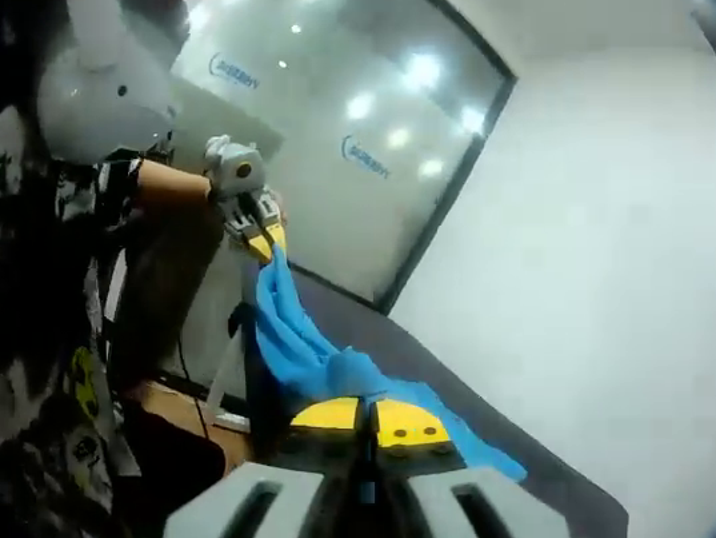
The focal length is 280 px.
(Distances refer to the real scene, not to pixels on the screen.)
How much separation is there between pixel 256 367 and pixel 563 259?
86.0 centimetres

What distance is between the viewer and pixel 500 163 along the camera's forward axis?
3.611 feet

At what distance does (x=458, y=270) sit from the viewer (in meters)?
1.073

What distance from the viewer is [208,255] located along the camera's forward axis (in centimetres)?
101.6

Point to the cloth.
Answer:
(296, 335)

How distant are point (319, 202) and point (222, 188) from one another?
0.777 meters

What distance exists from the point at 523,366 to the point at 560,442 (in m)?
0.263

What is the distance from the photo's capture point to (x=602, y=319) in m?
0.526

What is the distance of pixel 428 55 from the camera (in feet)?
3.389

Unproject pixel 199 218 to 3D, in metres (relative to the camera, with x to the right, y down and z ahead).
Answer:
(-0.614, -0.194, 0.954)

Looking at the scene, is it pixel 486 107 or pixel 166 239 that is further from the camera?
pixel 486 107

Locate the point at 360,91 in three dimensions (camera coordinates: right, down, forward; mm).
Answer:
(3, -734, 1002)

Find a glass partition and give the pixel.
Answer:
(347, 122)

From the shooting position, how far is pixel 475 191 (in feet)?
3.856

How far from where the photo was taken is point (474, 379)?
31.46 inches

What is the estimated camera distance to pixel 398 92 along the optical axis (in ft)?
3.461

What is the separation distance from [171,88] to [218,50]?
9.13 inches

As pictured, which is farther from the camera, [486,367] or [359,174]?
[359,174]
